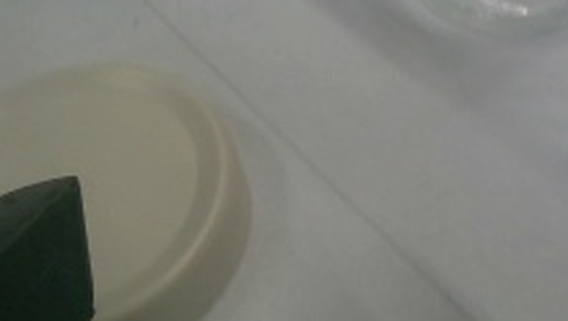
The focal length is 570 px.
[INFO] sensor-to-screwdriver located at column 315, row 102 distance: screwdriver not visible
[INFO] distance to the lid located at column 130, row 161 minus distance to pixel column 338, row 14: -0.050 meters
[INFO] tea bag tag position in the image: not in frame
